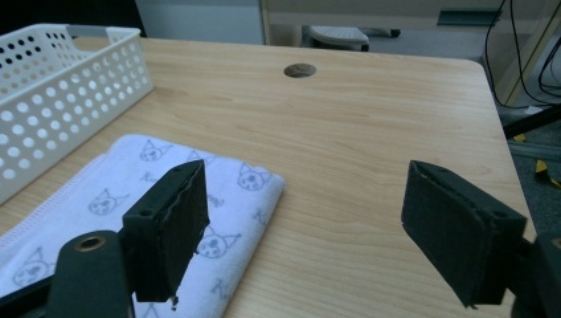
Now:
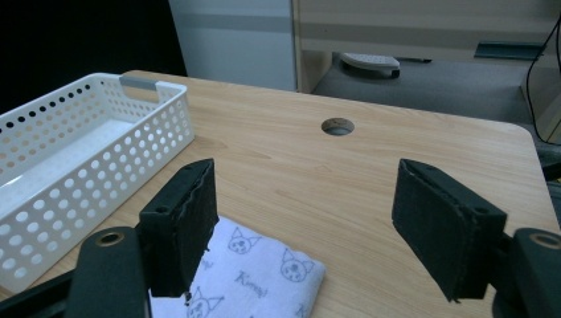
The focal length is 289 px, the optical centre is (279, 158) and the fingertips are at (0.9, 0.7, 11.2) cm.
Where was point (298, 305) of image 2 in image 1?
[255, 210]
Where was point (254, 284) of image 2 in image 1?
[211, 195]
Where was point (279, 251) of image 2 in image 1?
[236, 166]
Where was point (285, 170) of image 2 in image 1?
[246, 109]
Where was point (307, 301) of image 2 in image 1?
[265, 207]
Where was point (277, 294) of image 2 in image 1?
[234, 202]
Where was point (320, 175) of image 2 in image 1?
[282, 111]
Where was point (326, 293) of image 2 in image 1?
[285, 205]
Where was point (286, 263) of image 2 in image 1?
[243, 175]
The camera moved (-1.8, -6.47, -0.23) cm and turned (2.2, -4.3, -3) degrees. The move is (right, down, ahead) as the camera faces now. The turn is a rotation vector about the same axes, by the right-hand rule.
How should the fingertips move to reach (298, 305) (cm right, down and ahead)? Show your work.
In image 1: (255, 210)
Lens distortion: small
Corrected for the turn = (255, 210) rotated by (-2.2, 4.3, 3) degrees = (274, 221)
Shift in y = 221 - 305 = -84 px
Pixels from centre = 221 - 158 = 63 px
Depth = (focal length · move down - pixels from centre · move ahead) / shift = (289 · (-6.47) - 63 · (-0.23)) / (-84) = (-1869.83 - (-14.49)) / (-84) = -1855.34 / (-84) = 22.1 cm
Right of the camera = (x - centre x) · depth / focal length = (298 - 279) · 22.1 / 289 = 1.5 cm
Down from the camera = (y - centre y) · depth / focal length = (305 - 158) · 22.1 / 289 = 11.2 cm
Offset = (right, down, depth) - fingertips = (1.5, 11.2, 22.1) - (0.9, 0.7, 11.2) = (0.6, 10.5, 10.9) cm
If I closed now, would that point be between the fingertips? no
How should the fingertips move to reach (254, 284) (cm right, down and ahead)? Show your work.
In image 1: (211, 195)
Lens distortion: small
Corrected for the turn = (211, 195) rotated by (-2.2, 4.3, 3) degrees = (231, 203)
Shift in y = 203 - 284 = -81 px
Pixels from centre = 203 - 158 = 45 px
Depth = (focal length · move down - pixels from centre · move ahead) / shift = (289 · (-6.47) - 45 · (-0.23)) / (-81) = (-1869.83 - (-10.35)) / (-81) = -1859.48 / (-81) = 23.0 cm
Right of the camera = (x - centre x) · depth / focal length = (254 - 279) · 23.0 / 289 = -2.0 cm
Down from the camera = (y - centre y) · depth / focal length = (284 - 158) · 23.0 / 289 = 10.0 cm
Offset = (right, down, depth) - fingertips = (-2.0, 10.0, 23.0) - (0.9, 0.7, 11.2) = (-2.9, 9.3, 11.8) cm
If I closed now, would that point be between the fingertips? no
